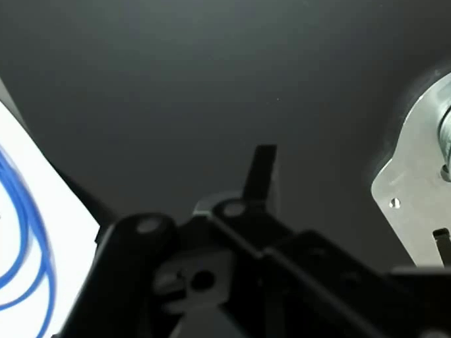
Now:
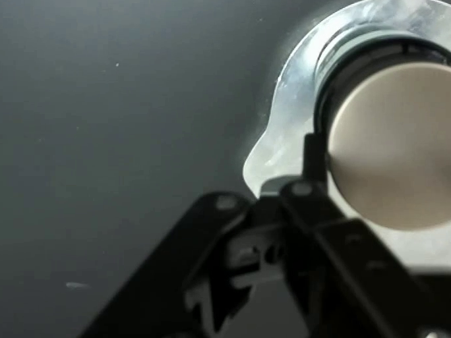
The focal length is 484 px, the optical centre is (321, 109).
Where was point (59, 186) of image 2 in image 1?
[227, 185]
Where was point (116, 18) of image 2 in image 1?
[280, 63]
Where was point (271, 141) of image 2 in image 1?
[395, 166]
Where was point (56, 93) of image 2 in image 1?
[231, 116]
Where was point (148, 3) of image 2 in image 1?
[305, 53]
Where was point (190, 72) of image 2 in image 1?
[333, 106]
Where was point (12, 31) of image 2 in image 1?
[204, 70]
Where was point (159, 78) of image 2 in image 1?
[309, 109]
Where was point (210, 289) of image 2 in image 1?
on the gripper
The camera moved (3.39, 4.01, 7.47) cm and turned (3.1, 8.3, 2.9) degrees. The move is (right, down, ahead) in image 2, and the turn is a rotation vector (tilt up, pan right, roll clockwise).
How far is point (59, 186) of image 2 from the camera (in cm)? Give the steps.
Same point in image 1: (227, 185)
Lens distortion: small
Without the rotation = (227, 185) rotated by (-3.1, -8.3, -2.9) degrees = (155, 222)
Disparity in x = 155 - 59 = 96 px
Pixels from centre = 155 - 321 = -166 px
Depth = (focal length * move right - pixels from centre * move ahead) / disparity = (484 * 3.39 - (-166) * 7.47) / 96 = (1640.76 - (-1240.02)) / 96 = 2880.78 / 96 = 30.0 cm
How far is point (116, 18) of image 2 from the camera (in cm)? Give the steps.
Same point in image 1: (280, 63)
Lens distortion: small
Without the rotation = (280, 63) rotated by (-3.1, -8.3, -2.9) degrees = (207, 93)
Disparity in x = 207 - 116 = 91 px
Pixels from centre = 207 - 321 = -114 px
Depth = (focal length * move right - pixels from centre * move ahead) / disparity = (484 * 3.39 - (-114) * 7.47) / 91 = (1640.76 - (-851.58)) / 91 = 2492.34 / 91 = 27.4 cm
